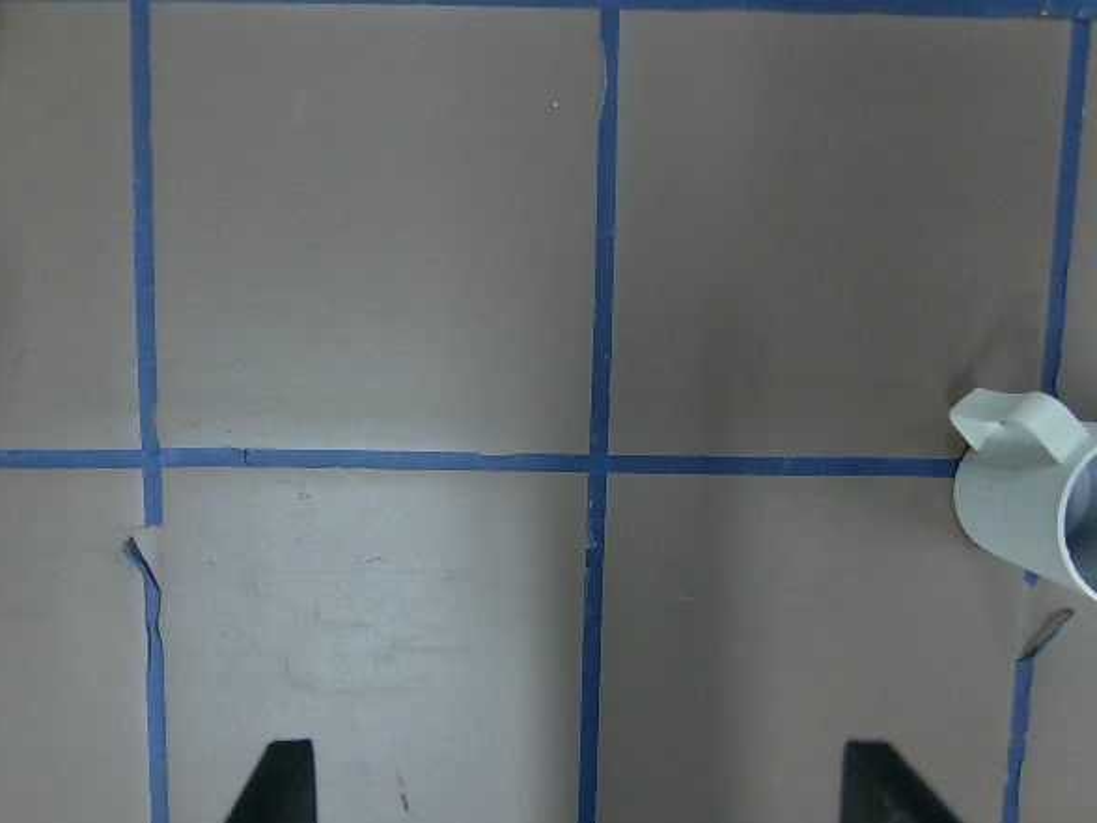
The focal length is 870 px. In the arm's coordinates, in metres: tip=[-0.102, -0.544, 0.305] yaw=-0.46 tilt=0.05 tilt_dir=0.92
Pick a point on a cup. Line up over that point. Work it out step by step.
Cup: pixel (1030, 504)
Spot straight below the gripper: (527, 523)
Gap right in the image ≈ 0.226 m
Gap up in the image ≈ 0.014 m
Image right, in the arm's axes = (cos(yaw), sin(yaw)) = (cos(-0.46), sin(-0.46)) = (0.896, -0.444)
Image up, in the arm's axes = (-sin(yaw), cos(yaw)) = (0.444, 0.896)
Move = gap right × image right + gap up × image up = 0.226 × (0.896, -0.444) + 0.014 × (0.444, 0.896) = (0.209, -0.088) m
Goal = tip + move = (-0.102, -0.544) + (0.209, -0.088) = (0.107, -0.632) m
Distance to move = √(0.209² + (-0.088)²) = 0.227 m
Already lined up (within 0.02 m)? 0.227 ≥ 0.02, so no
